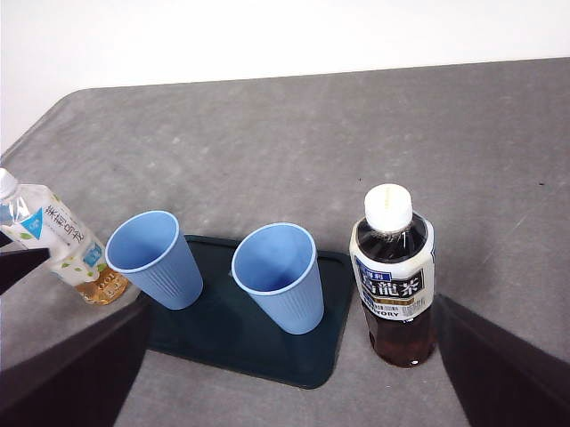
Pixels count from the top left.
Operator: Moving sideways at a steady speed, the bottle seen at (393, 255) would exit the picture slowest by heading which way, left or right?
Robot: left
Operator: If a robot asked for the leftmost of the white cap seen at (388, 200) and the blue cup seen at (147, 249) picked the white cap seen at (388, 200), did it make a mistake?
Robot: yes
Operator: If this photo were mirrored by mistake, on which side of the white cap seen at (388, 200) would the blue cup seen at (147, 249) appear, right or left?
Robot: right
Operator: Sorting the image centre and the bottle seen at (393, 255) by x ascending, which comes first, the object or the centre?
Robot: the centre
